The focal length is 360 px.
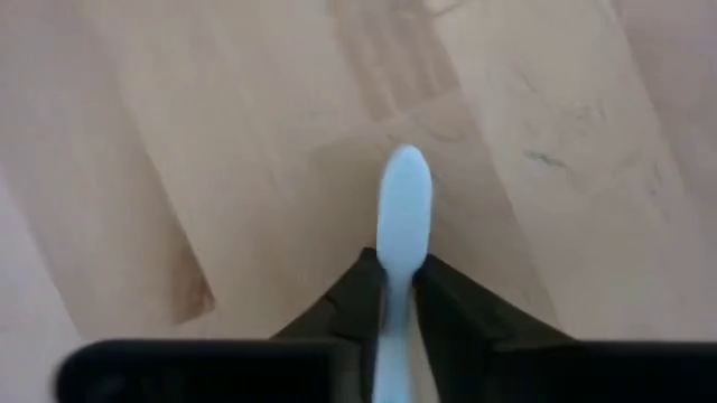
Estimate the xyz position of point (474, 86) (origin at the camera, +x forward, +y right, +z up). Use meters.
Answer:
(0.091, 0.029, 0.029)

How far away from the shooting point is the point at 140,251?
91mm

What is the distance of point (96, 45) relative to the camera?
8.4cm

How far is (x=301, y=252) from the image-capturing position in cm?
9.4

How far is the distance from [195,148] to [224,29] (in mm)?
29

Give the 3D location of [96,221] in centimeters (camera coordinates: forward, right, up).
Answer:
(8.8, -6.4, -0.4)

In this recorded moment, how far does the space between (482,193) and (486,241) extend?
1.3 centimetres

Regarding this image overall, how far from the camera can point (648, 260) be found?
10.0cm

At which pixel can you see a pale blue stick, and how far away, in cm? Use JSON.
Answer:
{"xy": [402, 225], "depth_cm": 8.9}

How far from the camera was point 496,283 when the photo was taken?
0.098 m

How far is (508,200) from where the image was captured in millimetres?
94

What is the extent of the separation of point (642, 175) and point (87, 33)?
143 millimetres

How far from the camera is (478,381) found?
60mm

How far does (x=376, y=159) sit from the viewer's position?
0.301 ft

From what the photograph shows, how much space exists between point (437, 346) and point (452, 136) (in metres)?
0.051
